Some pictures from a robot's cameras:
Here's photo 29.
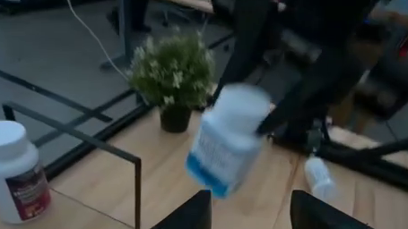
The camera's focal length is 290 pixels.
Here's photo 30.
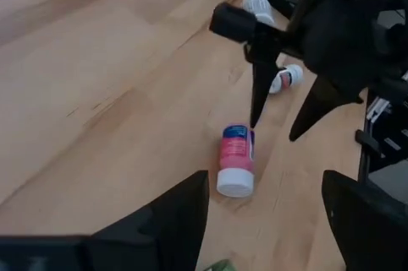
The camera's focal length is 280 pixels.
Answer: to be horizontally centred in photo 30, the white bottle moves left.
